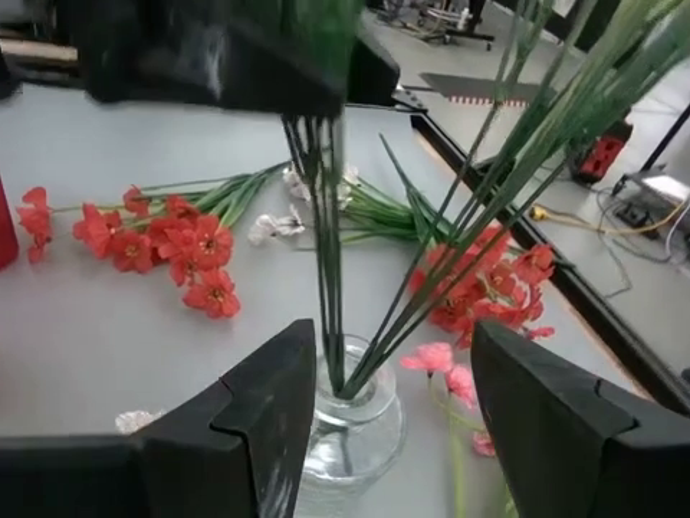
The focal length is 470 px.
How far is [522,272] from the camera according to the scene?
13.11 inches

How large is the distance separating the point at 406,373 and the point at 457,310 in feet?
0.207

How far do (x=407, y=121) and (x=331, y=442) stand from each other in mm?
561

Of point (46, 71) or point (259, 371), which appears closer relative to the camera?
point (259, 371)

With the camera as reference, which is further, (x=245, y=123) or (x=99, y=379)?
(x=245, y=123)

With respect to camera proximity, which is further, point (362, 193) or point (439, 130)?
point (439, 130)

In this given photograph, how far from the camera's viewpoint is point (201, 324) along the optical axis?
321 mm

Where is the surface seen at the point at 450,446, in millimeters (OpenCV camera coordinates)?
(69, 122, 302)

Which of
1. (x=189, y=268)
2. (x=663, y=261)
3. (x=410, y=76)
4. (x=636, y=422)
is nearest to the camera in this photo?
(x=636, y=422)

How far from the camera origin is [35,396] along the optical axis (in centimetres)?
25.7

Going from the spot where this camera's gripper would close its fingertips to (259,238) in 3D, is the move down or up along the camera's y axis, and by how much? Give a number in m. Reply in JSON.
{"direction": "up", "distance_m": 0.037}

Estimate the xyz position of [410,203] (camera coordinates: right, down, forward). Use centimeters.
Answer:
(6.7, -5.7, 47.7)

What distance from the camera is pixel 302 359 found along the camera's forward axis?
84 mm

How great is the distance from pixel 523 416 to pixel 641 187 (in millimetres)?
3753

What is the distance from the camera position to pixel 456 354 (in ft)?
1.187

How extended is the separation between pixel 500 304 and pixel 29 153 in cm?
41.7

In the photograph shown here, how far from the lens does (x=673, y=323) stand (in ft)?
7.338

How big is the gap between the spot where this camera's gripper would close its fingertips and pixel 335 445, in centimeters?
10.2

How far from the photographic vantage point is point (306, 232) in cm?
42.5

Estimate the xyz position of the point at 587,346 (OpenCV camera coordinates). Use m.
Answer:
(0.218, 0.078, 0.414)

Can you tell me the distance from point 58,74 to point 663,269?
117.99 inches

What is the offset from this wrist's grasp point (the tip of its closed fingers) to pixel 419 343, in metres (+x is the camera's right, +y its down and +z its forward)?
(0.046, 0.046, 0.252)

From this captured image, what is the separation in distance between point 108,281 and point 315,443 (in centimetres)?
21.5

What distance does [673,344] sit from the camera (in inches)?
82.90

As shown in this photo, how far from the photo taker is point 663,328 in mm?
2184

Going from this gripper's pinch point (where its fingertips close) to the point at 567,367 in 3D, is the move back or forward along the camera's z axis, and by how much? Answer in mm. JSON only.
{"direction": "back", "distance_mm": 31}

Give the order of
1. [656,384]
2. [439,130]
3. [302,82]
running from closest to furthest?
[302,82]
[656,384]
[439,130]
